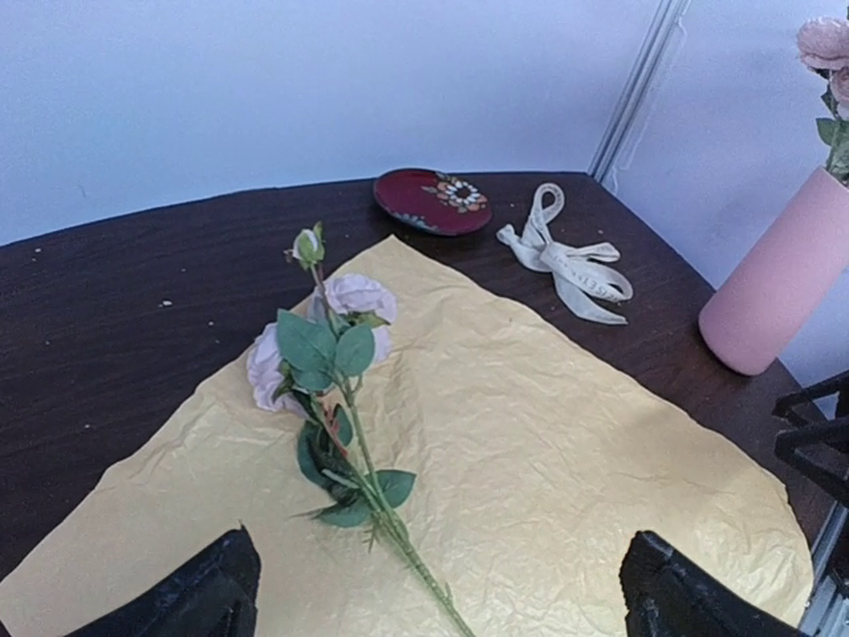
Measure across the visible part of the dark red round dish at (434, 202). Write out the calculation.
Actual size ≈ 15.3 cm
Edges: (375, 187), (490, 216)
Size in the image = √((490 − 375)² + (216 − 187)²) = 119 px
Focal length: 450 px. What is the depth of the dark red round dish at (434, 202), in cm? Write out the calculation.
Distance = focal length × actual size / size in the image = 450 × 15.3 / 119 = 57.9 cm
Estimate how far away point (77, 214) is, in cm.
40.6
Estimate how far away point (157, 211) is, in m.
0.45
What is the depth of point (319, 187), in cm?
55.4
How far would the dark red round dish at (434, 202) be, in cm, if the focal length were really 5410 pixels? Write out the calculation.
Distance = focal length × actual size / size in the image = 5410 × 15.3 / 119 = 695.6 cm
